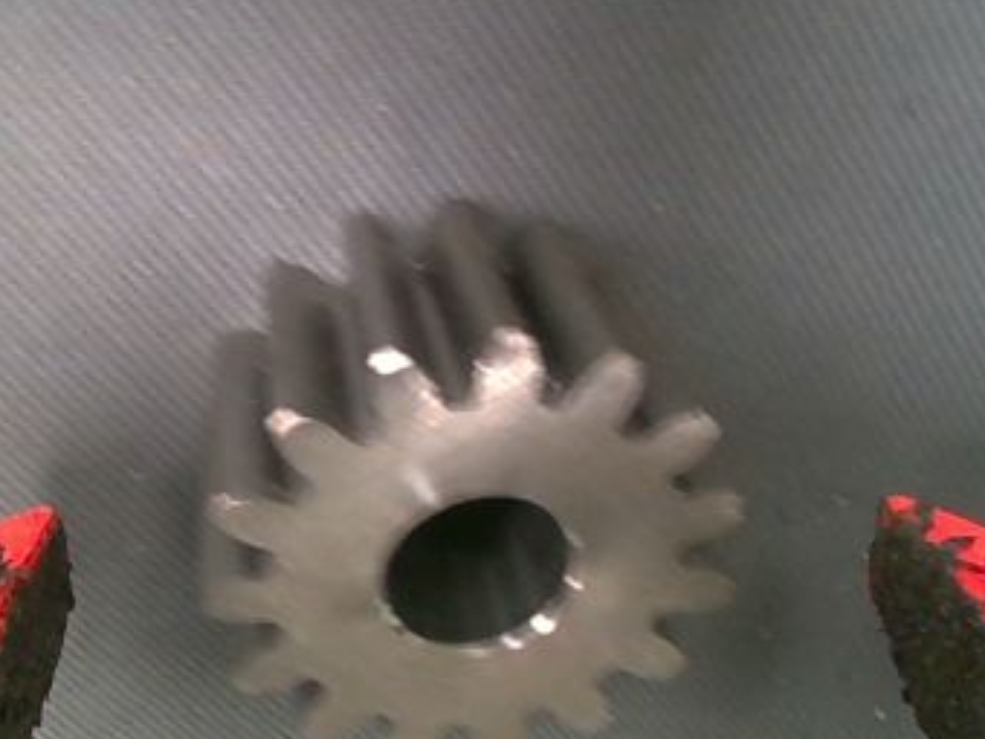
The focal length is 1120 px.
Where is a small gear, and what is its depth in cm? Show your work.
Pixel: (401, 557)
Endpoints: (472, 207), (472, 734)
Size in pixels = 734 − 207 = 527 px
True size ≈ 4.5 cm
Distance from the camera = focal length × true size / size in pixels = 1120 × 4.5 / 527 = 9.6 cm
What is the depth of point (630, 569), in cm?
8.7
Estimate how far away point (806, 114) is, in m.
0.102
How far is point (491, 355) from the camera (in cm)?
8.0
